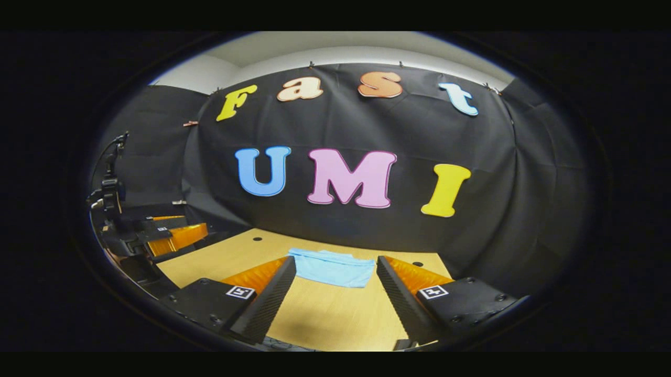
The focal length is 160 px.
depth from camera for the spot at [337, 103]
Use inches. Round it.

22 in

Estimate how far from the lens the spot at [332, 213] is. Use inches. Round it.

30 in

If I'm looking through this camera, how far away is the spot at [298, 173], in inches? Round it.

28 in

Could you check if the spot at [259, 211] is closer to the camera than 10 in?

no

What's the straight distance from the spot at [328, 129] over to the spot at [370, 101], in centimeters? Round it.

24 cm

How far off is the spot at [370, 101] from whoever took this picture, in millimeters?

542 mm

